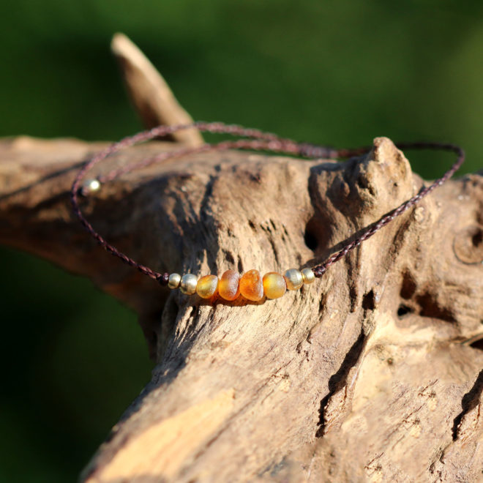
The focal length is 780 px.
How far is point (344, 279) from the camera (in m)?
0.138
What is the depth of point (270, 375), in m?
0.126
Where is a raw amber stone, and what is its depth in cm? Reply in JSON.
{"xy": [252, 285], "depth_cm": 13.5}
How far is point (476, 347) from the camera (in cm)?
14.5
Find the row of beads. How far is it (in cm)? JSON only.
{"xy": [242, 283], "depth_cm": 13.5}
